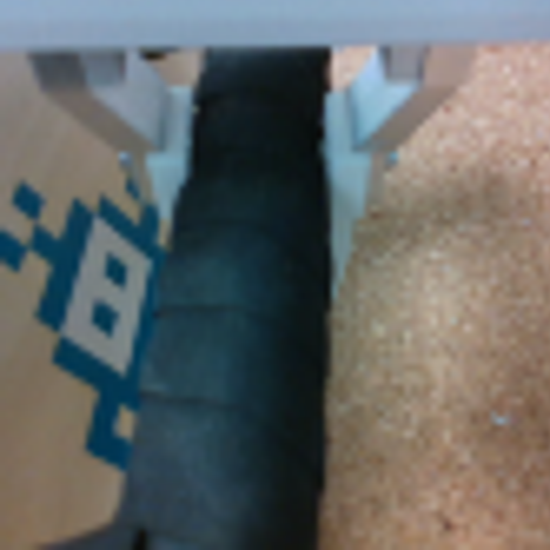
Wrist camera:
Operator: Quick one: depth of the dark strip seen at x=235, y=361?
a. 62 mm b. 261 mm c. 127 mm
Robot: c
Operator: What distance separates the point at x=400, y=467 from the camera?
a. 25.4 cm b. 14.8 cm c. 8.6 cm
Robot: a
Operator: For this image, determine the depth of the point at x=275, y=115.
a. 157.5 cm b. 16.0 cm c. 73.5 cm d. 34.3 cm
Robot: b
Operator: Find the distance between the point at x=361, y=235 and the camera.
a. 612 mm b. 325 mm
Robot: b
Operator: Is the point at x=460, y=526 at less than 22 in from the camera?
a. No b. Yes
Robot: b
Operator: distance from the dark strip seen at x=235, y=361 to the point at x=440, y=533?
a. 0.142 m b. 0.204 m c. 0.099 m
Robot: a
